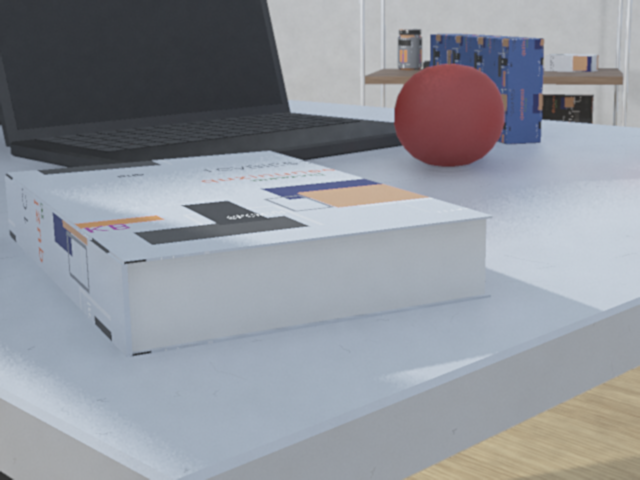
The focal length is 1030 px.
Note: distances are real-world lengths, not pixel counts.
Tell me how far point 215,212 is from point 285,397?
129mm

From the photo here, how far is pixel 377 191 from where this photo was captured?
0.463m

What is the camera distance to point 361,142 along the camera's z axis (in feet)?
2.697

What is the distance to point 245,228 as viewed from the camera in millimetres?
390

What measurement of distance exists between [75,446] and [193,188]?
206 mm

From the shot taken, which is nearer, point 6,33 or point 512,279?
point 512,279

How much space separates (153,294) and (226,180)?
15.5cm

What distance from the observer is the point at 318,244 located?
0.376 meters

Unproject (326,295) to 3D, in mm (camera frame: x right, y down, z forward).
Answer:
(2, 21, 382)

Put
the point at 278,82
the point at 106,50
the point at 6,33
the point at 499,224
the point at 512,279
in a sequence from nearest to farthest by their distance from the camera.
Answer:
the point at 512,279, the point at 499,224, the point at 6,33, the point at 106,50, the point at 278,82

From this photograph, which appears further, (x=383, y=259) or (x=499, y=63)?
(x=499, y=63)

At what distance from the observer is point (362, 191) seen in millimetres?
464

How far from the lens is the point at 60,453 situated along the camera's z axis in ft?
0.974

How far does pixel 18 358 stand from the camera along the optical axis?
0.350 meters

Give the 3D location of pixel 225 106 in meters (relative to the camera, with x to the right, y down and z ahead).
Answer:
(-0.090, -0.127, 0.977)

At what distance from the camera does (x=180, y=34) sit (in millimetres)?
954

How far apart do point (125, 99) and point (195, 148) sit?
16.3 centimetres
